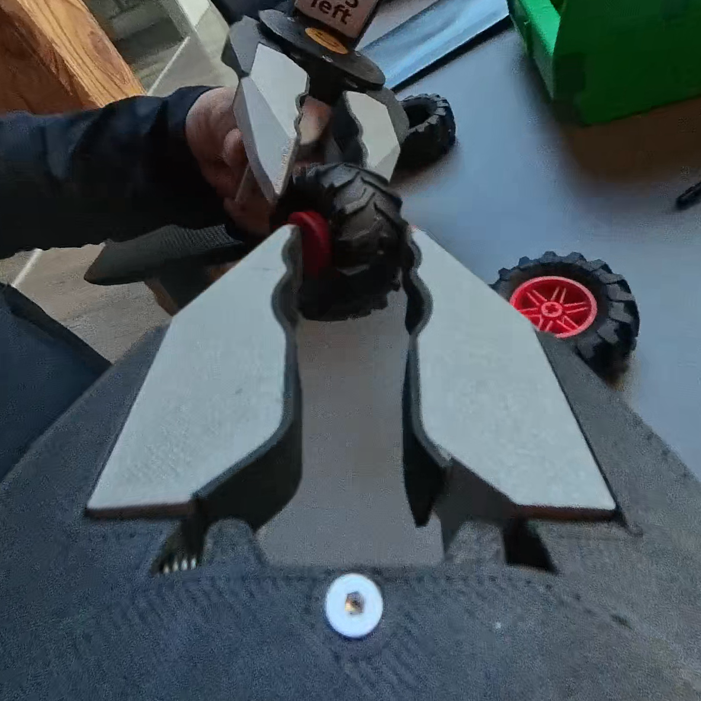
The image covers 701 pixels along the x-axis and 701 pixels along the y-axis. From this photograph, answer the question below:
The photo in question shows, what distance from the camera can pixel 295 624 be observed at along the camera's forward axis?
0.175 feet

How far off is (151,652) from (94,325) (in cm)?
179.7

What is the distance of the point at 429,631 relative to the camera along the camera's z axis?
2.08 inches

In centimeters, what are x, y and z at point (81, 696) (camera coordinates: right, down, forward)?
(-2.4, 3.1, 4.9)

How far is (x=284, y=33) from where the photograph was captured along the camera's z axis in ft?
0.697

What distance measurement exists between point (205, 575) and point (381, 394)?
16.2cm

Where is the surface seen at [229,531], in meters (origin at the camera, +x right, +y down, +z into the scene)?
(-0.015, 0.022, 0.063)

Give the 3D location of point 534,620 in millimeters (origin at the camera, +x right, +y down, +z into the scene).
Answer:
(19, 27, 54)

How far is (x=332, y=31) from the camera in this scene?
9.83 inches

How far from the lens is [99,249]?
1973 millimetres

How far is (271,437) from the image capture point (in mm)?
74

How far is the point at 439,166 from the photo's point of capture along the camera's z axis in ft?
0.962

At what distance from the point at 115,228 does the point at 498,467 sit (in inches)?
14.78

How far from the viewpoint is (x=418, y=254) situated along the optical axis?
11.6 centimetres

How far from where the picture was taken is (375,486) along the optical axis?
0.638 feet
